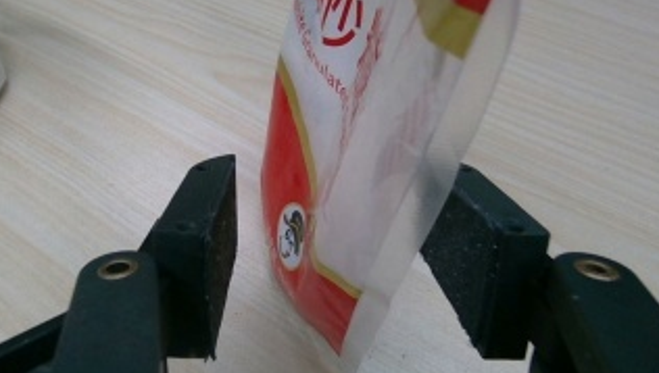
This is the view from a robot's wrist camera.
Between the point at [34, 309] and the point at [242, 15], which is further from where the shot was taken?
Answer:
point at [242, 15]
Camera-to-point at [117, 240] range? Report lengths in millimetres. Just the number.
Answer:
187
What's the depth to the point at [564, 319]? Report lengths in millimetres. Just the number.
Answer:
66
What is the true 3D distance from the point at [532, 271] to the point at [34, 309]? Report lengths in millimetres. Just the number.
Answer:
172
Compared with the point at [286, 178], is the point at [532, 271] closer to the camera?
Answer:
Yes.
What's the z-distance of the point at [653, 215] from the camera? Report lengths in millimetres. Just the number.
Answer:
237
